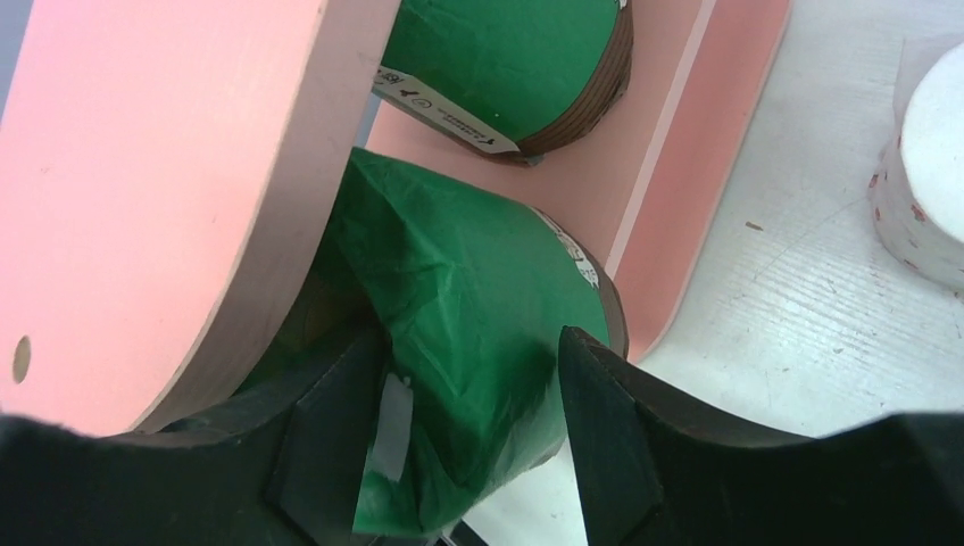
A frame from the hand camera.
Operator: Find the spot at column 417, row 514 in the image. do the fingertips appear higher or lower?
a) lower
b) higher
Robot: b
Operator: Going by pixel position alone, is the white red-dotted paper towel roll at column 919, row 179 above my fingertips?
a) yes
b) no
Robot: a
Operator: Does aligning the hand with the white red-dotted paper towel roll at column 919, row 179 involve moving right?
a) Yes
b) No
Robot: a
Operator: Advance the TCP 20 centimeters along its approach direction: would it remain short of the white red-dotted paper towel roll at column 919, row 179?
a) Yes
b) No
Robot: b
